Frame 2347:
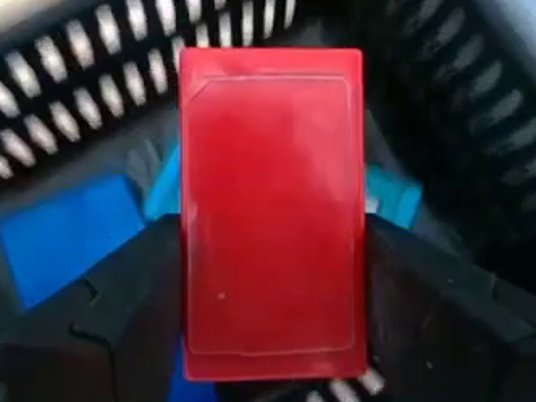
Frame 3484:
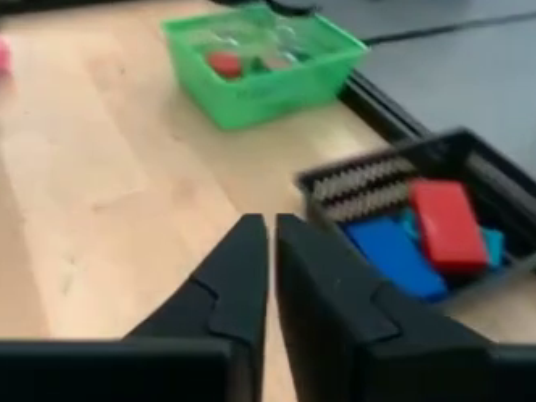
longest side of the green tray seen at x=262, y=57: 165 mm
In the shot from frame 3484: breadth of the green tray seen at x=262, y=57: 98 mm
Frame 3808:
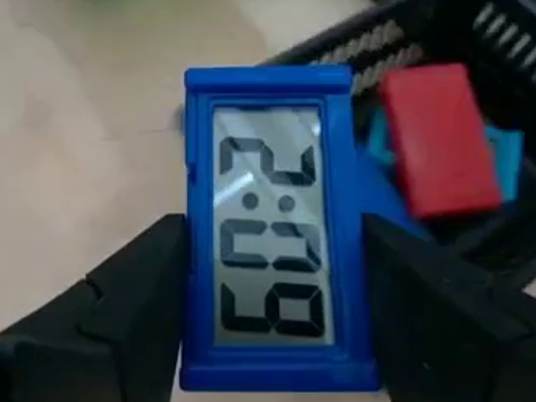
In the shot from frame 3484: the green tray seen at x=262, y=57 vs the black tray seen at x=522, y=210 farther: the green tray
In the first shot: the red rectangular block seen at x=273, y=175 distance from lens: 93 mm
